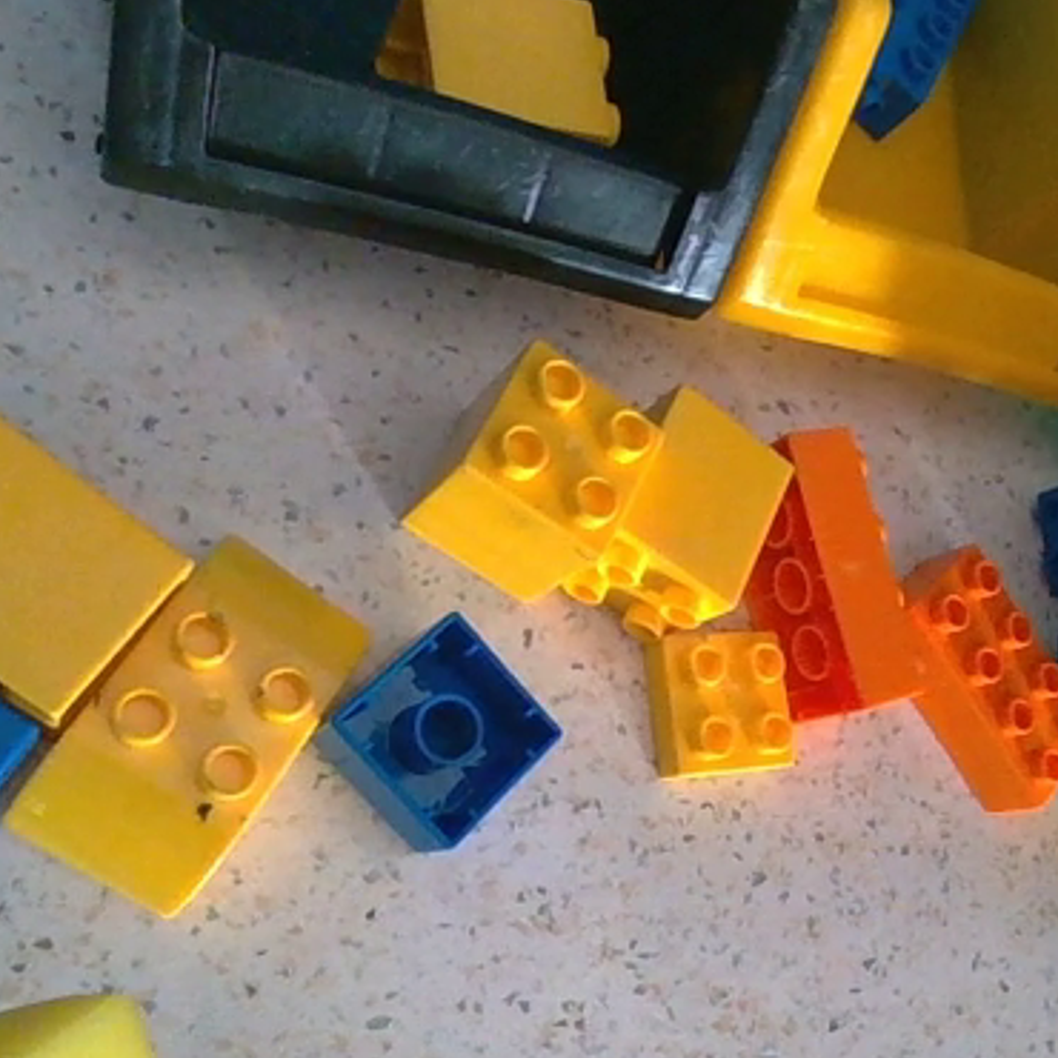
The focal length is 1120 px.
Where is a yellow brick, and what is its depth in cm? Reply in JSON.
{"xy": [719, 681], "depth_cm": 24.5}
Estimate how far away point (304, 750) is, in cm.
21.1
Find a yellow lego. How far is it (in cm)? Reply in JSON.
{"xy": [164, 767], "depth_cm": 18.0}
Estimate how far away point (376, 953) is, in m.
0.21
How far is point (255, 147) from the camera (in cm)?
19.1
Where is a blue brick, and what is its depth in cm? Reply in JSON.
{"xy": [438, 739], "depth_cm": 20.5}
